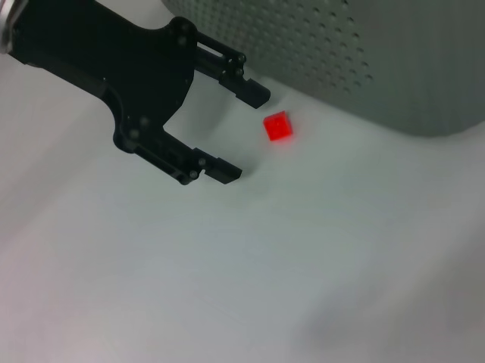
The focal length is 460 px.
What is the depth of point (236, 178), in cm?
30.6
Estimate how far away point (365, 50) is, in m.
0.222
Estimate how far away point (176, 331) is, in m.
0.292
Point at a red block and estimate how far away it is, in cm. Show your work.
Pixel: (279, 126)
Edges: (267, 130), (289, 122)
Span in pixels = sqrt((289 - 267)**2 + (130 - 122)**2) = 23 px
Actual span ~ 1.6 cm
Distance = focal length * actual span / span in pixels = 460 * 1.6 / 23 = 32.0 cm
